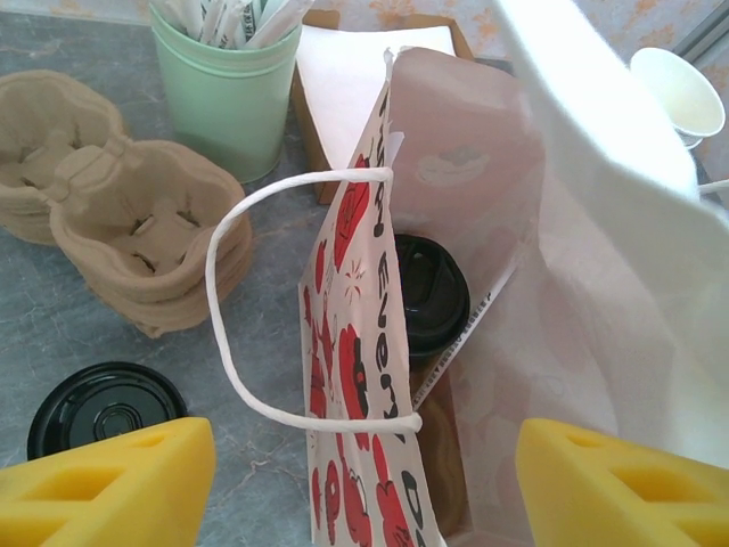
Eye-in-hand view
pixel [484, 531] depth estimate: 31 cm
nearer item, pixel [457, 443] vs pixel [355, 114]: Pixel [457, 443]
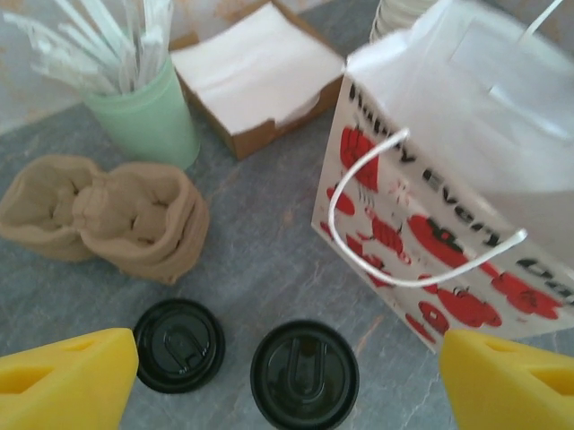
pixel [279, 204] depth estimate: 48 cm
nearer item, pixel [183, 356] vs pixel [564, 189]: Pixel [564, 189]
